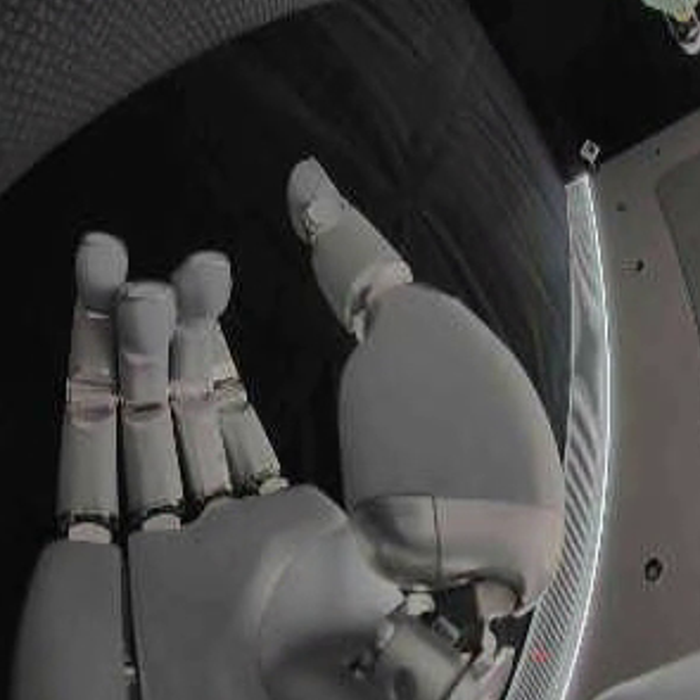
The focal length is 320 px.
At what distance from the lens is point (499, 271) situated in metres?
1.169

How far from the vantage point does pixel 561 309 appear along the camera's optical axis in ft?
5.499

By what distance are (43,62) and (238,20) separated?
0.204 m

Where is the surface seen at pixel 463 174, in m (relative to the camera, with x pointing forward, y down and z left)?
(1.113, -0.515, -0.448)

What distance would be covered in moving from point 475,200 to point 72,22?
1264 mm

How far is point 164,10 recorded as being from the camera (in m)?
0.143

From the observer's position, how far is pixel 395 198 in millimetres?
833

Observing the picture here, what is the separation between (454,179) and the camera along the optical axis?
1058 mm

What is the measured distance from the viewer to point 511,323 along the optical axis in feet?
3.857

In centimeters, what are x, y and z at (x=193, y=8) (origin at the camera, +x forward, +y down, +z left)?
(16.5, -20.8, 11.1)

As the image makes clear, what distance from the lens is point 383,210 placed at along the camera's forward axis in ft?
2.606

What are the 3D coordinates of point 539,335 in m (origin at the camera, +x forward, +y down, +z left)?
(1.372, -0.033, -0.883)

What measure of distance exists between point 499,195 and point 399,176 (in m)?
0.697

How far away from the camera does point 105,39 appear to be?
4.61 inches

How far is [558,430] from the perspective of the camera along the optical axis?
1440mm

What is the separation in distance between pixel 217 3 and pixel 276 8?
11.9cm
